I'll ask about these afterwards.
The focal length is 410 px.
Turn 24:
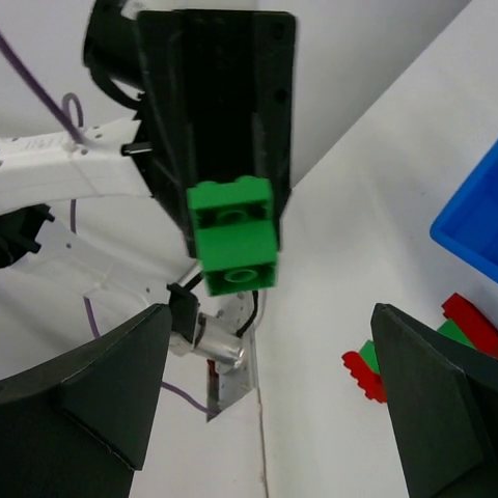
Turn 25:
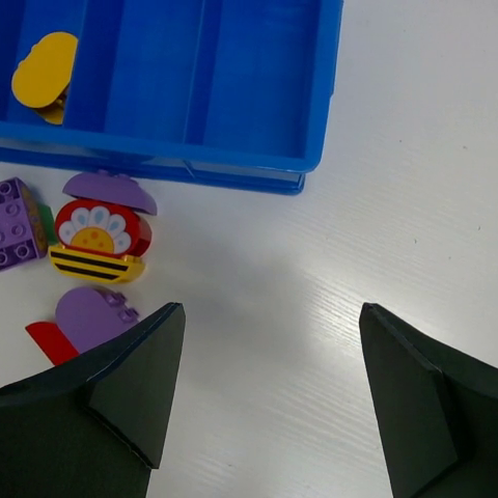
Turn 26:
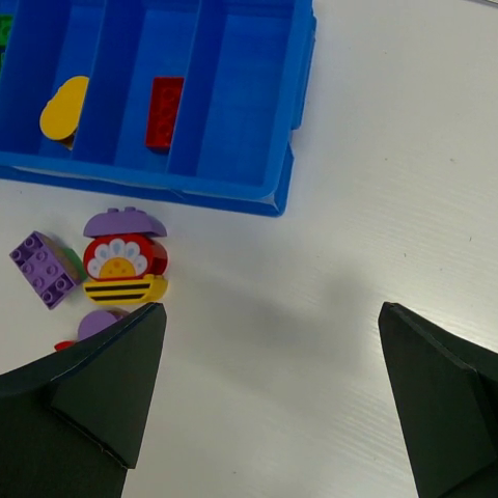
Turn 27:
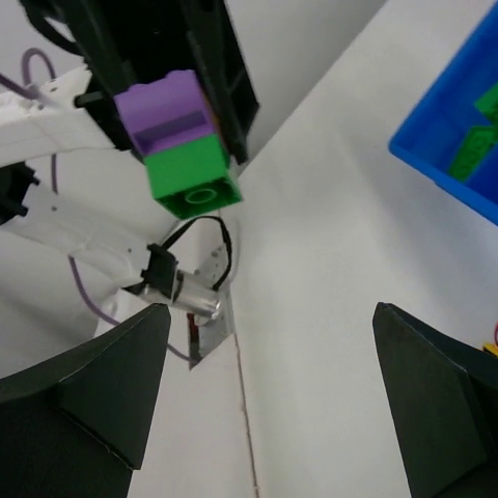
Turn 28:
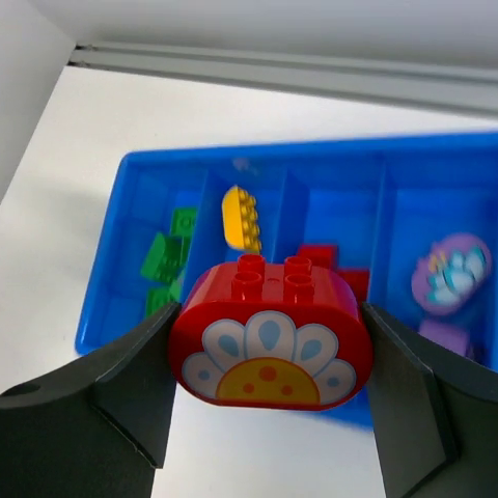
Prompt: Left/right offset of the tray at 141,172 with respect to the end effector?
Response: left: 5 inches

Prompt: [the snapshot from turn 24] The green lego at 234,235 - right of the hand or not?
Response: no

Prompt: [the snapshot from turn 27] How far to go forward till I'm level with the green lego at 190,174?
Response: 2 inches

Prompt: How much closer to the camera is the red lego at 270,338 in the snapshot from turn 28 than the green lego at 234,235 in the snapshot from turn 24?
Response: 2 inches

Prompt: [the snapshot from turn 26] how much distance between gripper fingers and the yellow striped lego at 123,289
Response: 9 inches

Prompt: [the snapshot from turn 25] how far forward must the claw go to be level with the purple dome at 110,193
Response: 6 inches

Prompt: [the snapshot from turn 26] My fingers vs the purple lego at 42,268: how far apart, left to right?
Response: left: 8 inches

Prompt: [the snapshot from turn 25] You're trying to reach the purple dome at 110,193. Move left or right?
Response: left

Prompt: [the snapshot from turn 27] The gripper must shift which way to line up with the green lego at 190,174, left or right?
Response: left

